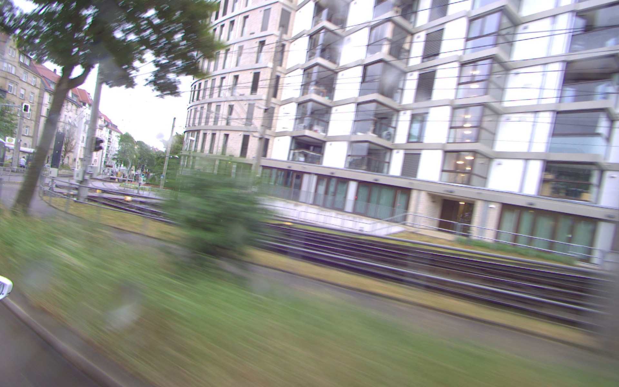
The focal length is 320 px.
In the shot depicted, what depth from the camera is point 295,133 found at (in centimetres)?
2738

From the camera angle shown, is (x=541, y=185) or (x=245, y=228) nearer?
(x=245, y=228)

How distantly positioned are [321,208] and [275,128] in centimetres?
1124

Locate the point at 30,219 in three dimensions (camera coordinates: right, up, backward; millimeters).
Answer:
(-4256, -246, -4836)

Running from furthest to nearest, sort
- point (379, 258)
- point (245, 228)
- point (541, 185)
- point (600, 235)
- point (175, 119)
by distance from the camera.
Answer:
point (175, 119) → point (541, 185) → point (600, 235) → point (379, 258) → point (245, 228)

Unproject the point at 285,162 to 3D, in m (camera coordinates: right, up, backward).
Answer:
(-2.15, 3.23, -26.91)

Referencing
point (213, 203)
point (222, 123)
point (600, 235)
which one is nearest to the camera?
point (213, 203)

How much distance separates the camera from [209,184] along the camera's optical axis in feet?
10.6

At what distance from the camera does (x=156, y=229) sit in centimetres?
901

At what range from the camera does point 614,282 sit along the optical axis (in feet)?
12.6

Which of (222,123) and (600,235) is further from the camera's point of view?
(222,123)

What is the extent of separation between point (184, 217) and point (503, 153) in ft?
73.5

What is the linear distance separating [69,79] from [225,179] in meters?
5.49

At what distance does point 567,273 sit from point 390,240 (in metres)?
7.05

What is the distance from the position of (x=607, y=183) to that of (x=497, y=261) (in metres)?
11.8

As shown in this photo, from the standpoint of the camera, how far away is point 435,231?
19.7 m

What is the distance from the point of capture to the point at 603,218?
56.0ft

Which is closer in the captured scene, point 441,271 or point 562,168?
point 441,271

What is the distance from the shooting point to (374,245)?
42.7ft

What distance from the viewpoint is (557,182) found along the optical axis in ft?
65.8

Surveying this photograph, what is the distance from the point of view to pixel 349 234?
56.7 ft

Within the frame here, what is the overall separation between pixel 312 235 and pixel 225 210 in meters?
11.4

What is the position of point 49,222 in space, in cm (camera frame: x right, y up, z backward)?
(-344, -26, -419)
